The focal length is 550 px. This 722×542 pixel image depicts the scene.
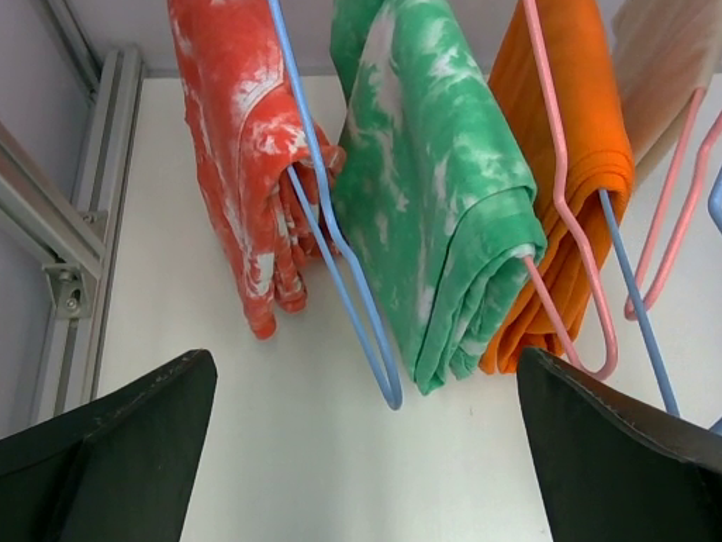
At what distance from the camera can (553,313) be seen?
0.239 m

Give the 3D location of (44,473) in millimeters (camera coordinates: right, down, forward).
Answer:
(-43, 27, 73)

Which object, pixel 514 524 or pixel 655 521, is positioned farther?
pixel 514 524

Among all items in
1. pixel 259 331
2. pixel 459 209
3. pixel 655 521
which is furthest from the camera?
pixel 259 331

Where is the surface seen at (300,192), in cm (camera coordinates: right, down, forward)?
(-3.1, -4.1, 28.7)

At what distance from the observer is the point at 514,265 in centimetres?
27.5

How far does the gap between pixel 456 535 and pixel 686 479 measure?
44.4 cm

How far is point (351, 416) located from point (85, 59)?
528 millimetres

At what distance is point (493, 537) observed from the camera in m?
0.462

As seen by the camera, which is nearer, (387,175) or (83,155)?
(387,175)

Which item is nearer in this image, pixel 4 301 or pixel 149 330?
pixel 4 301

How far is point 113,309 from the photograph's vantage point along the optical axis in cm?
54.9

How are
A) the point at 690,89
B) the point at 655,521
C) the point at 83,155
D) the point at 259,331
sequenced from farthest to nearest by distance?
the point at 83,155 → the point at 259,331 → the point at 690,89 → the point at 655,521

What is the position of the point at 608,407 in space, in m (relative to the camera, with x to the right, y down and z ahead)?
(0.044, 0.024, 0.097)

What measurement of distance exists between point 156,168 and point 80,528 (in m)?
0.601

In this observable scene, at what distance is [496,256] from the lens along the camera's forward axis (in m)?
0.262

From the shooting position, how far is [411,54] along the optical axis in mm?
319

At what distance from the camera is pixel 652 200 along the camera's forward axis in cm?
62.9

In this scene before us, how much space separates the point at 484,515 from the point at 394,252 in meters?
0.246

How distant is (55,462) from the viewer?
0.248 feet

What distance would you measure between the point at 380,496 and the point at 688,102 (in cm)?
37.6

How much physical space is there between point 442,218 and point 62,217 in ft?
1.155

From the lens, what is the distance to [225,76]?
12.83 inches
